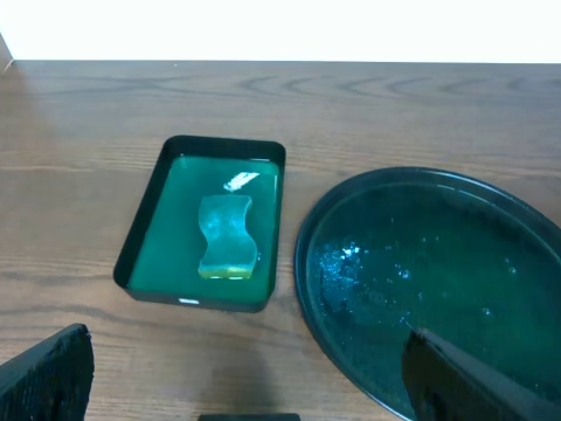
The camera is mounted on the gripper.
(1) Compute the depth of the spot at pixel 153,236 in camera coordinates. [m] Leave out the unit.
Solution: 0.500
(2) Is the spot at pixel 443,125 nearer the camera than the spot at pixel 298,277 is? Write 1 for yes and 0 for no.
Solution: 0
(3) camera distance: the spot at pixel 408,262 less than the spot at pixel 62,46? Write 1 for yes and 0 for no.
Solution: 1
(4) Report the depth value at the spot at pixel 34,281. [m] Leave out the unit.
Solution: 0.451
